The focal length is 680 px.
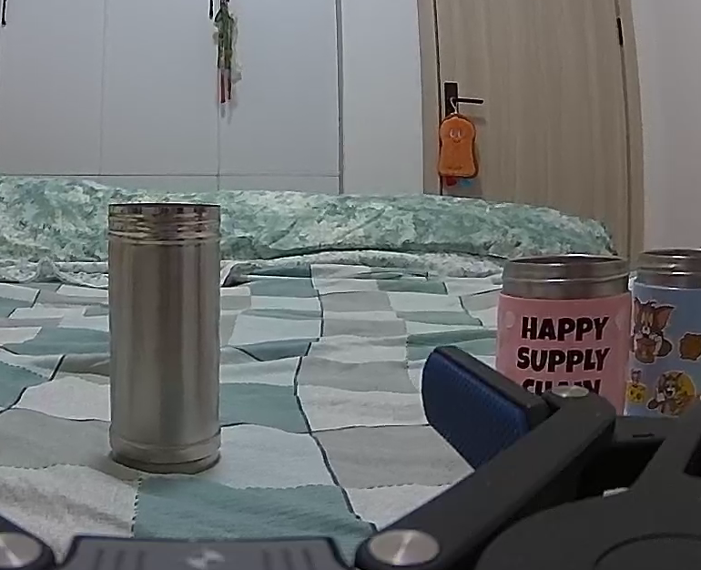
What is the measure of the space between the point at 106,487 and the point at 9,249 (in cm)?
99.5

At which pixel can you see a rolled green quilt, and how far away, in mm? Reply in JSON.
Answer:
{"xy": [302, 215], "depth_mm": 1265}

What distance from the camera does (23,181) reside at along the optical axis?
133.3cm

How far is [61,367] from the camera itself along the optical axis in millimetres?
535

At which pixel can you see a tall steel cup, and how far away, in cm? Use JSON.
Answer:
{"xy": [163, 335], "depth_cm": 35.2}

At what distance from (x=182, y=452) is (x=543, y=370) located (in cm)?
20.1

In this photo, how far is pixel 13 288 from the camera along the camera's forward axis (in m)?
0.914

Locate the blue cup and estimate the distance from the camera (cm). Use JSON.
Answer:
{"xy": [686, 329], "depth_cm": 39.3}

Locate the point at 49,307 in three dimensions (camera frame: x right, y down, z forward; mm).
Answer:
(-403, 38, 859)

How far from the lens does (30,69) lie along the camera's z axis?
2.227 metres

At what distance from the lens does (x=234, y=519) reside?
0.951ft

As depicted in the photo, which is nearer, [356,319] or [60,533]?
[60,533]

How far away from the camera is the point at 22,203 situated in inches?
50.14

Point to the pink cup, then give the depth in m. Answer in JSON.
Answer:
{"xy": [563, 333], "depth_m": 0.360}

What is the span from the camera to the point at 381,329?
2.555 ft

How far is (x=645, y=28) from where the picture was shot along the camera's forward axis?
97.93 inches

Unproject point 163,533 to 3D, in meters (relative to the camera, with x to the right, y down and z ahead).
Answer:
(-0.073, 0.106, 0.266)

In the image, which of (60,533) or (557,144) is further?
(557,144)

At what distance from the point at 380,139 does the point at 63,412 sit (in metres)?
2.106

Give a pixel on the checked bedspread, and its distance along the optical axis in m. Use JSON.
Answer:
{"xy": [284, 397], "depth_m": 0.511}

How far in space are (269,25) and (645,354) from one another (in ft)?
7.210

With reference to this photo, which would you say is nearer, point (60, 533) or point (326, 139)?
point (60, 533)
